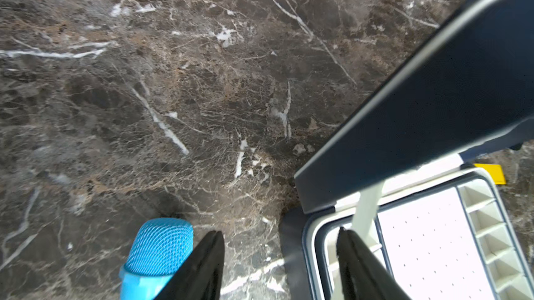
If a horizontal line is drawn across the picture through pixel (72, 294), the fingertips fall above it.
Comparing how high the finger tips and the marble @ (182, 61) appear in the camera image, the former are lower.
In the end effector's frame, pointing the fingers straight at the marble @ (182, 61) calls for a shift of 11.1 centimetres to the left and 3.6 centimetres up.
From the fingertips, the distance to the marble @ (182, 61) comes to 21.3 centimetres.
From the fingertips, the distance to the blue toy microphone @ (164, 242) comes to 10.9 centimetres.
